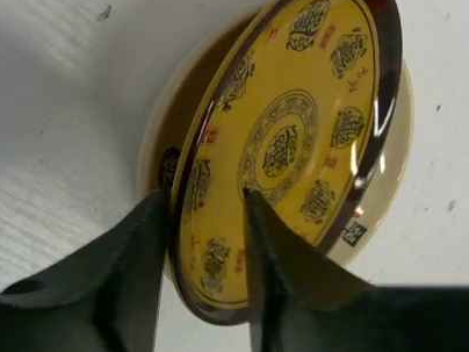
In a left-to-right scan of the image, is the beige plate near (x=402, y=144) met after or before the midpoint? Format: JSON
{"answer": "after"}

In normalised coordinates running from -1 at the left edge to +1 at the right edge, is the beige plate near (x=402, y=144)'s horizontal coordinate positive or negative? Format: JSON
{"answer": "positive"}

